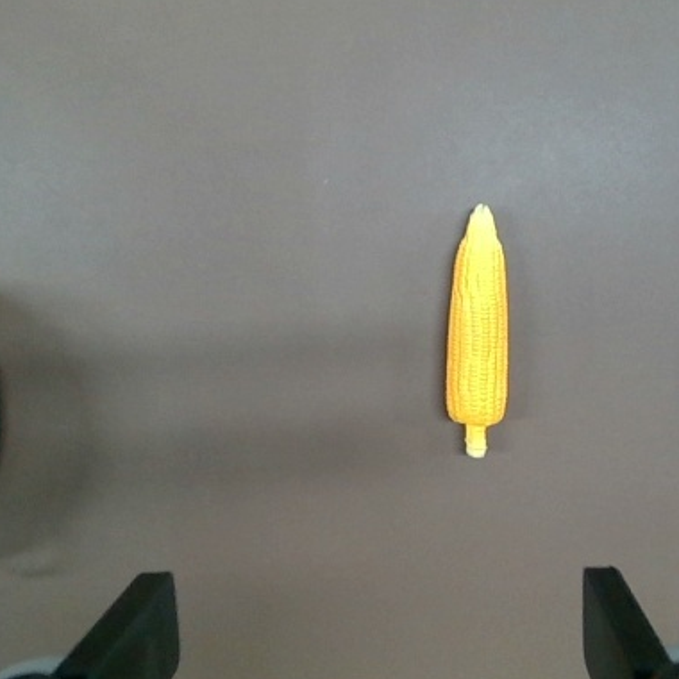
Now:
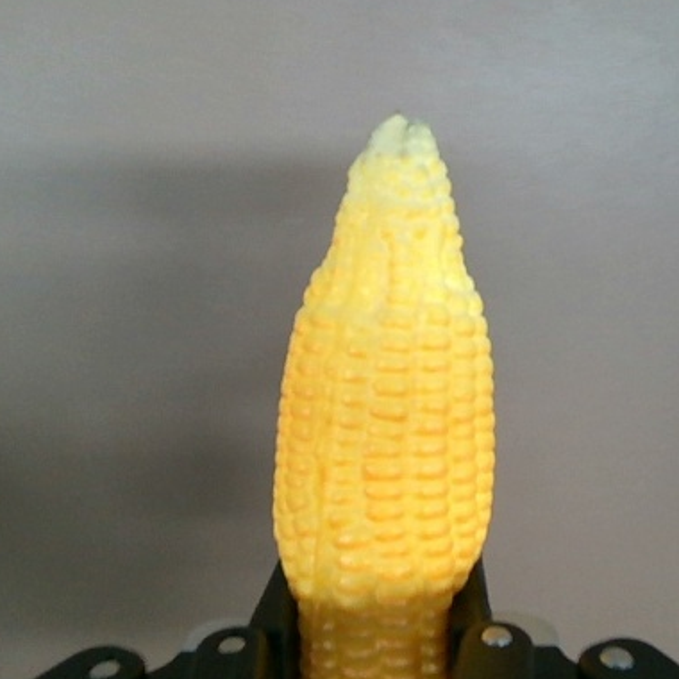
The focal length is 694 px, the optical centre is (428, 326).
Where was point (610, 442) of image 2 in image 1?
[543, 310]
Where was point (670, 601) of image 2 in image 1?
[600, 426]
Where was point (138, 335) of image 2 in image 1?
[233, 255]
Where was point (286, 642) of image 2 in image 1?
on the gripper
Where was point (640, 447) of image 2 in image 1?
[564, 313]
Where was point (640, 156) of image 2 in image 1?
[540, 120]
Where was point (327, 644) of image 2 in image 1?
moved
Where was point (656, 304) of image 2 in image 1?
[562, 214]
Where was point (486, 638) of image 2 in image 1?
on the gripper
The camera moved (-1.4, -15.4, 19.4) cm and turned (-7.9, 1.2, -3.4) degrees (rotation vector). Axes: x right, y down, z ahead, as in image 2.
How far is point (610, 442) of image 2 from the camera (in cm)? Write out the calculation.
Match in image 1: (543, 310)
Lens distortion: small
Without the rotation = (543, 310) rotated by (7.9, -1.2, 3.4) degrees = (533, 220)
Shift in y = 220 − 442 = -222 px
Pixels from centre = 220 − 326 = -106 px
Depth = (focal length × move down − pixels from centre × move ahead) / shift = (694 × (-15.4) − (-106) × 19.4) / (-222) = (-10687.6 − (-2056.4)) / (-222) = -8631.2 / (-222) = 38.9 cm
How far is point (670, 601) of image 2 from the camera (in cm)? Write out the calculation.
Match in image 1: (600, 426)
Lens distortion: small
Without the rotation = (600, 426) rotated by (7.9, -1.2, 3.4) degrees = (580, 339)
Shift in y = 339 − 601 = -262 px
Pixels from centre = 339 − 326 = 13 px
Depth = (focal length × move down − pixels from centre × move ahead) / shift = (694 × (-15.4) − 13 × 19.4) / (-262) = (-10687.6 − 252.2) / (-262) = -10939.8 / (-262) = 41.8 cm
